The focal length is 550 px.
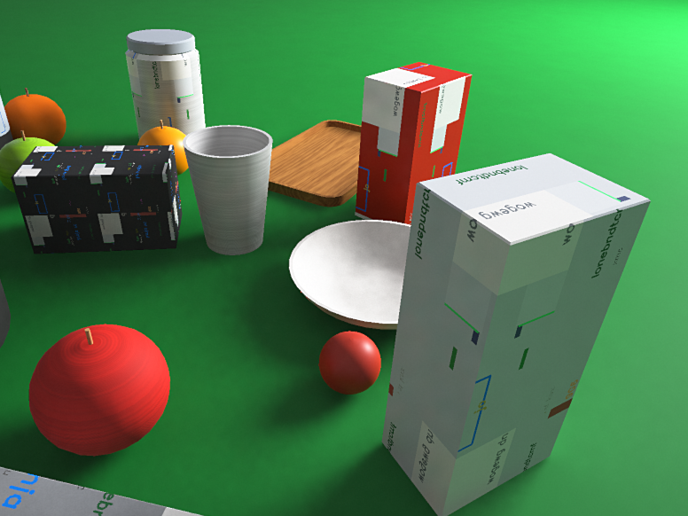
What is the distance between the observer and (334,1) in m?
1.860

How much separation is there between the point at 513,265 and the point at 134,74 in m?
0.591

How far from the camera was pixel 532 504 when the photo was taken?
12.59 inches

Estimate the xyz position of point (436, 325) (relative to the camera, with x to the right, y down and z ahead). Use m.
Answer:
(0.045, 0.033, 0.266)

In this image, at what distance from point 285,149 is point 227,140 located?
217 mm

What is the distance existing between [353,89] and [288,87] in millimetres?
118

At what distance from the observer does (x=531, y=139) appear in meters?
0.831

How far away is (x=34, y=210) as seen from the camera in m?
0.485

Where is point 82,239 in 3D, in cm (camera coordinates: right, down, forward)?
(-24.0, -1.7, 50.8)

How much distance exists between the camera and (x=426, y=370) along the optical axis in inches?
11.18

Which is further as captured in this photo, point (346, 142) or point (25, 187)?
point (346, 142)

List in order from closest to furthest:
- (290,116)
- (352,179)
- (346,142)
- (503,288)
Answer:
1. (503,288)
2. (352,179)
3. (346,142)
4. (290,116)

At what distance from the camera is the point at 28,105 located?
66.8 centimetres

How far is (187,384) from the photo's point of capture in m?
0.384

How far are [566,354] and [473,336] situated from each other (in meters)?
0.074

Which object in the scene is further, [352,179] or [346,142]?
[346,142]

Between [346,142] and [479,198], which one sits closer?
[479,198]

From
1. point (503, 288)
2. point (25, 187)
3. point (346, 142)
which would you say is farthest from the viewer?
point (346, 142)

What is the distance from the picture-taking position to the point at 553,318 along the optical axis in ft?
0.846

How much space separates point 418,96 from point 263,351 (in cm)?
26.1

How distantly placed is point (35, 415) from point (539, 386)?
10.70 inches

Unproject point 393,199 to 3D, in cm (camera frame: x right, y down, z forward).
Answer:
(5.0, -6.0, 55.7)

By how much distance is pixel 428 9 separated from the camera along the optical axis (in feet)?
5.977
